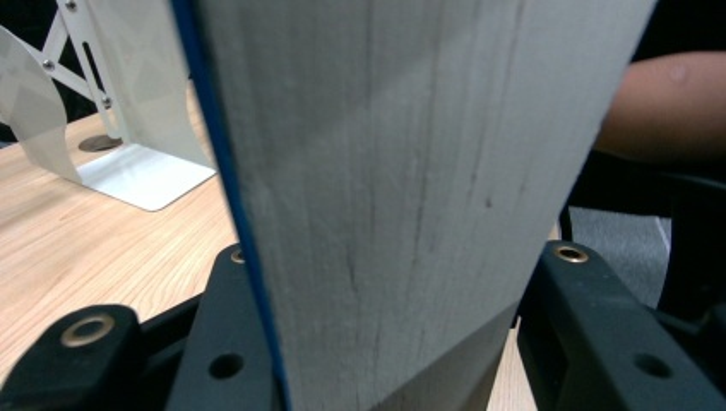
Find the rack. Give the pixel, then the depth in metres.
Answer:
(144, 175), 0.386 metres

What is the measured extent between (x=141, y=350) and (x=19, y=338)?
0.816 ft

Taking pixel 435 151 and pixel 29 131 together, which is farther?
pixel 29 131

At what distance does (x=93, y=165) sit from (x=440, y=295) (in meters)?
0.459

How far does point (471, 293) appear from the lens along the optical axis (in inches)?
2.40

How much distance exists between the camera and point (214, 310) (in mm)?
63

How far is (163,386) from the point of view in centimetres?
6.4

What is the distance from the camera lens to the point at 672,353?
5.3 centimetres

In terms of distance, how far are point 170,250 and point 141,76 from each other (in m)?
0.200

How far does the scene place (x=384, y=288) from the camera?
0.051 m

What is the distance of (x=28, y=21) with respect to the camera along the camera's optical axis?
151.1 centimetres

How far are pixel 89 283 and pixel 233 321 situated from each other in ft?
0.897

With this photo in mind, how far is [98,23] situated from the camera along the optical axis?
362mm

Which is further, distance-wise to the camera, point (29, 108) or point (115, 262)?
point (29, 108)

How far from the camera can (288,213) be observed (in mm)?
39

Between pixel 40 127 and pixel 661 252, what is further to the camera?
pixel 661 252

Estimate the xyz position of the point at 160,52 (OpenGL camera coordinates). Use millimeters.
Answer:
(-193, 146, -353)

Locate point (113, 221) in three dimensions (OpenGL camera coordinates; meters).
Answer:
(-0.218, -0.015, -0.324)
